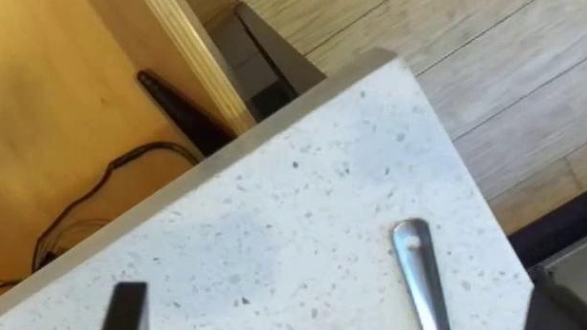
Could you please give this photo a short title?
Metal handle on a speckled countertop
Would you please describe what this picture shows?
A shiny metal handle with a hole near its end lies on a white speckled countertop, beside an open wooden drawer or cabinet holding a black cable and a dark object, with a wood-plank floor beyond.
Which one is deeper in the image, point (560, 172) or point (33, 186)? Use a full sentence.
Of point (33, 186) and point (560, 172), the more distant from the viewpoint is point (560, 172).
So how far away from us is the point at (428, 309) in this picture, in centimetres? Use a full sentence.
The camera sees the point at (428, 309) at a depth of 32.4 centimeters.
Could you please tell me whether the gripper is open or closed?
It appears to be open
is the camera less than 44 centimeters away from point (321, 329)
Yes
